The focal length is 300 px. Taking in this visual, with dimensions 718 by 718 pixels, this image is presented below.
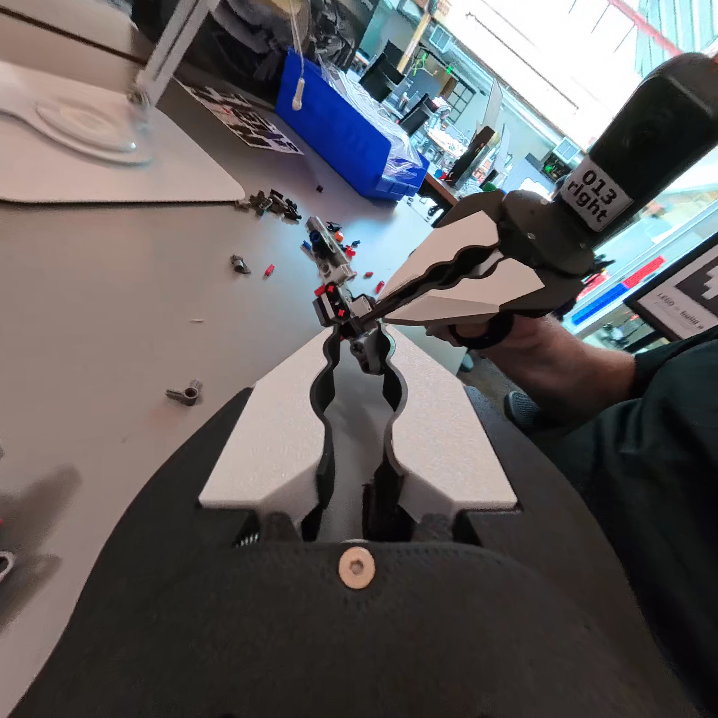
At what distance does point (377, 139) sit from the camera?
1.757ft

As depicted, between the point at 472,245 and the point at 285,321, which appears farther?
the point at 285,321

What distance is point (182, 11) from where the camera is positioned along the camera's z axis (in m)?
0.249

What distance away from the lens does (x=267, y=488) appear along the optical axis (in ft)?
0.214

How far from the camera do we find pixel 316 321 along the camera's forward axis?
27.7 cm

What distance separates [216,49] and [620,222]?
27.07 inches

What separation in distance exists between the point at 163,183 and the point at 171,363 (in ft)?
0.641

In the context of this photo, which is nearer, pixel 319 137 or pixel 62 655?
pixel 62 655

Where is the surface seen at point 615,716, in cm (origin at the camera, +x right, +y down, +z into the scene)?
(3.1, 4.3, 3.6)

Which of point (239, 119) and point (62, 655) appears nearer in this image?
point (62, 655)

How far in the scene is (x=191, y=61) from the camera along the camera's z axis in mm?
509

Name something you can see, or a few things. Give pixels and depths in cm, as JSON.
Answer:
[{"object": "grey connector", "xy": [186, 392], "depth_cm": 16.7}]

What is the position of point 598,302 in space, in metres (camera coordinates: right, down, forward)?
(3.254, -0.765, 4.092)

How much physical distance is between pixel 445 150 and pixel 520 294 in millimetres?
5282

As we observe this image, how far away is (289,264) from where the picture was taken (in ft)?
1.013

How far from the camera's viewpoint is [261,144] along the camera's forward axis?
46.5 cm

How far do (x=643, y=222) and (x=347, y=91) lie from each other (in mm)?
5583

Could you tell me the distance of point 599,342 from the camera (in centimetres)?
435.9
